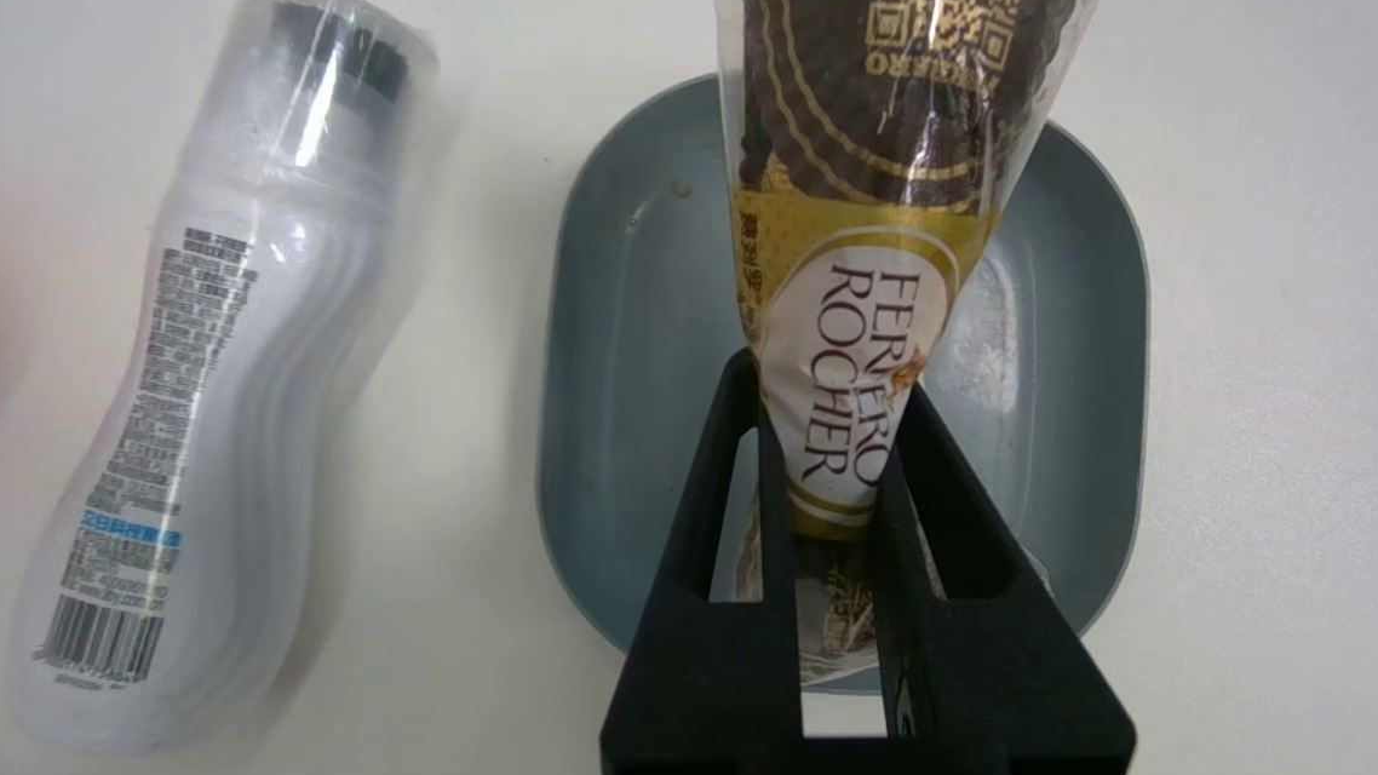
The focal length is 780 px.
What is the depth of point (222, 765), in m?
0.179
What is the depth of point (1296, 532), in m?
0.202
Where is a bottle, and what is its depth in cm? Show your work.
Position in the image: (206, 372)
Endpoints: (105, 752), (380, 9)
Size in pixels = √((380 − 105)² + (752 − 9)²) = 792 px
True size ≈ 15.5 cm
Depth = focal length × true size ÷ size in pixels = 780 × 15.5 ÷ 792 = 15.3 cm
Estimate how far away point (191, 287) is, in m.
0.150
